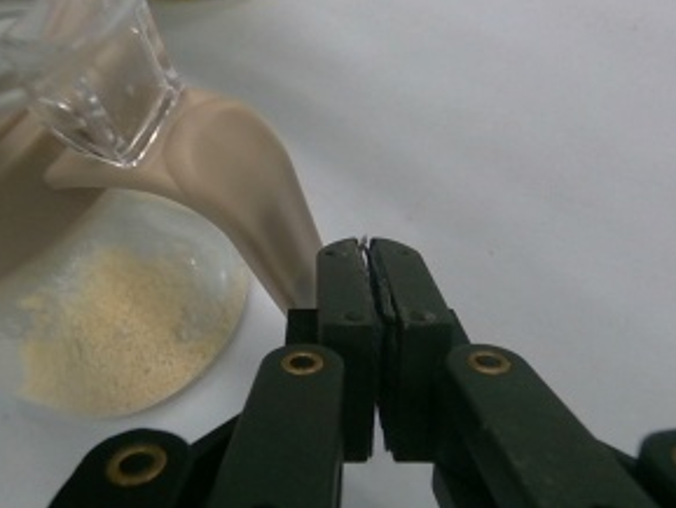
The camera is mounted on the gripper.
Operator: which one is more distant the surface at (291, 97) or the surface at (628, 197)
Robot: the surface at (291, 97)
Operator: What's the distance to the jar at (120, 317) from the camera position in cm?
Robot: about 15.3 centimeters
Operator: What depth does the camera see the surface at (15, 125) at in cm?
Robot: about 6.8 centimeters
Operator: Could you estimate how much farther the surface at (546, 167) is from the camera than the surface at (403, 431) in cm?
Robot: about 8.7 centimeters
